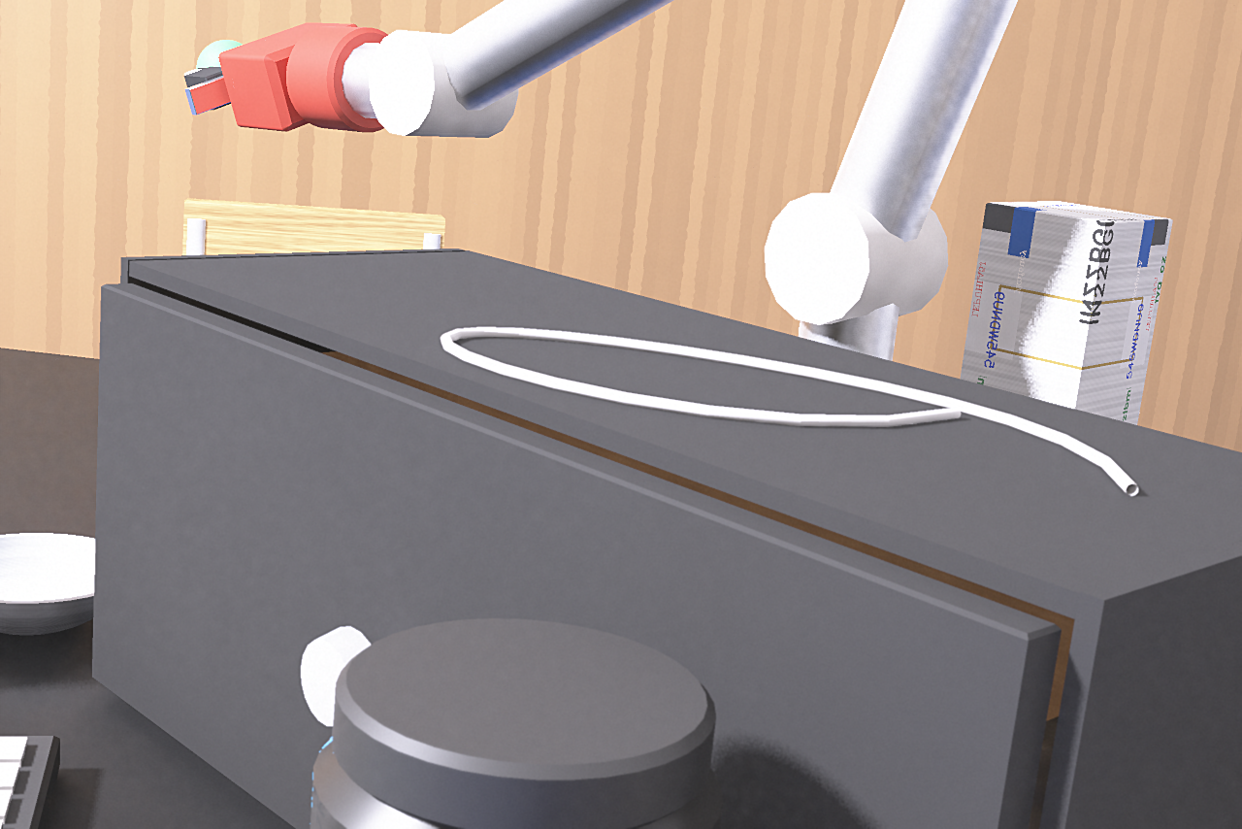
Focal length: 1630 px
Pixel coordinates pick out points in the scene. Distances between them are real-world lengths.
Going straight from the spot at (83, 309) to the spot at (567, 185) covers 4 ft.
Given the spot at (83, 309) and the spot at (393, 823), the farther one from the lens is the spot at (83, 309).
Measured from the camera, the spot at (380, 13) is 12 ft away.
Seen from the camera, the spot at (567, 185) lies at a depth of 12 ft.
